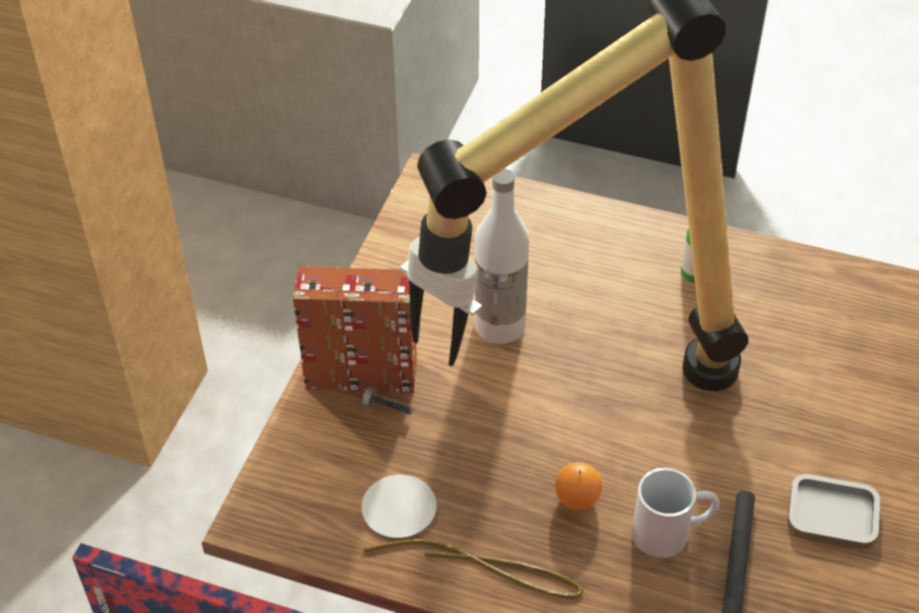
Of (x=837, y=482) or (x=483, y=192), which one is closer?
(x=483, y=192)

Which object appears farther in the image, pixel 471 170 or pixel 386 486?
pixel 386 486

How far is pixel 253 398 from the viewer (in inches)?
120.69

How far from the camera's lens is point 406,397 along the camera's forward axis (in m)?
2.07

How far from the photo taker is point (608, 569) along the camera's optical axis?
1.88 meters

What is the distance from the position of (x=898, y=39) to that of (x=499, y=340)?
217.9 cm

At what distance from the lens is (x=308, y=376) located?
2059 millimetres

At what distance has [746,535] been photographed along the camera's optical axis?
1.89 m

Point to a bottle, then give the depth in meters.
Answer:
[502, 266], 2.012 meters

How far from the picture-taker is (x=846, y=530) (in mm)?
1916

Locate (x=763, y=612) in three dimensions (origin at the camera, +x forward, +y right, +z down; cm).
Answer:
(183.9, 38.4, 38.7)

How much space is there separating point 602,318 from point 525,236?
233 millimetres

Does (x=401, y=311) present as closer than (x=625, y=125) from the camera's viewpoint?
Yes

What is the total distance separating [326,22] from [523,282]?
1.16m

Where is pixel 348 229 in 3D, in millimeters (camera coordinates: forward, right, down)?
(3396, -258, -180)

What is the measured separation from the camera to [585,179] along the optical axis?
3503 mm

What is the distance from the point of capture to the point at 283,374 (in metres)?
3.11

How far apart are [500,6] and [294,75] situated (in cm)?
98.0

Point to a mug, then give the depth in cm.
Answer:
(668, 499), 191.3 cm
